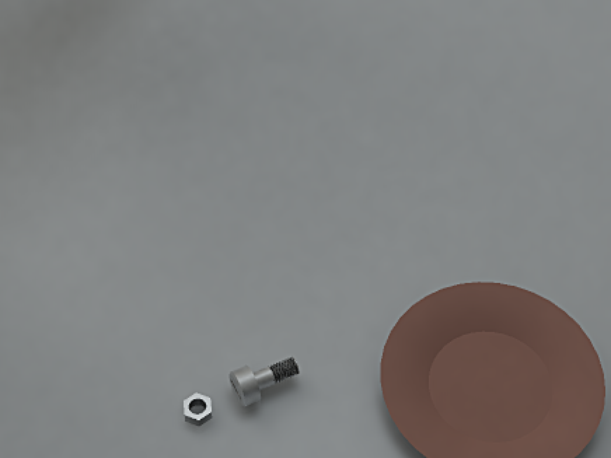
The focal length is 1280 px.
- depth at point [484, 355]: 0.803 m
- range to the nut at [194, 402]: 0.778 m
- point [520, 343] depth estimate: 0.809 m
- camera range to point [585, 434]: 0.761 m
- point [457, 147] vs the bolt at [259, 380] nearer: the bolt at [259, 380]
